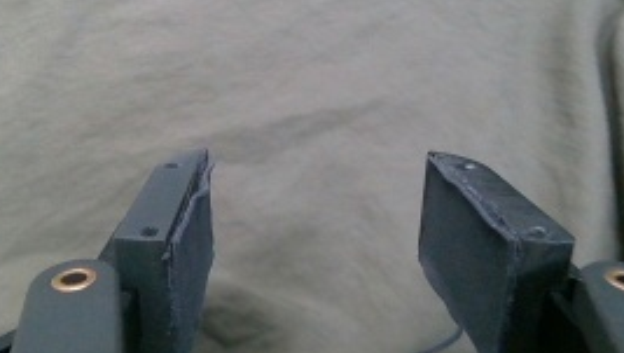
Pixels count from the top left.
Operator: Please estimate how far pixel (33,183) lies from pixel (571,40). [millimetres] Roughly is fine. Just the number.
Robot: 205
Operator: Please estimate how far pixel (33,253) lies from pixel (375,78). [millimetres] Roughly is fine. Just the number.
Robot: 126
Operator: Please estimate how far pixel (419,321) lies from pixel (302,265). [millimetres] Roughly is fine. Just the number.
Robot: 35
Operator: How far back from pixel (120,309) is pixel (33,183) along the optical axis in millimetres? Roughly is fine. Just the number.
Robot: 83
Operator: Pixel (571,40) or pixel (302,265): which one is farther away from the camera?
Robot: pixel (571,40)
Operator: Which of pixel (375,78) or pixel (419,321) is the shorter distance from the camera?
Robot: pixel (419,321)
